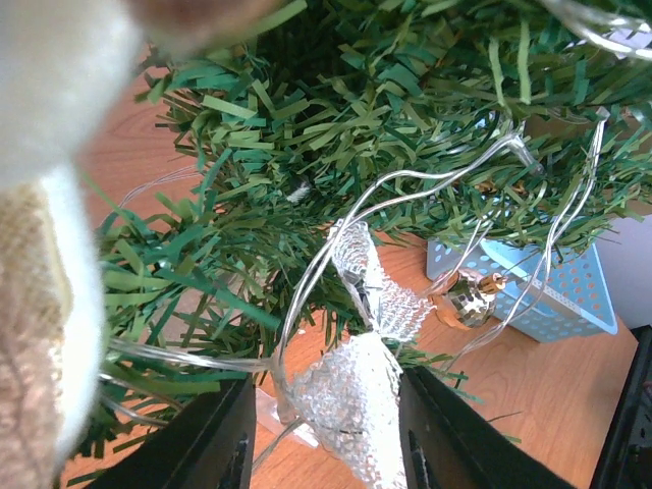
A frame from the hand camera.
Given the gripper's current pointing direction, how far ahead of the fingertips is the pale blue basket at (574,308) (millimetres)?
269
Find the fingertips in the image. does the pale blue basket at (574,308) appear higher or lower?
higher
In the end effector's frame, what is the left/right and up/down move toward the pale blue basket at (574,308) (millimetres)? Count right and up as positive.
(251, -154)
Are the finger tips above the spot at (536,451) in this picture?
yes
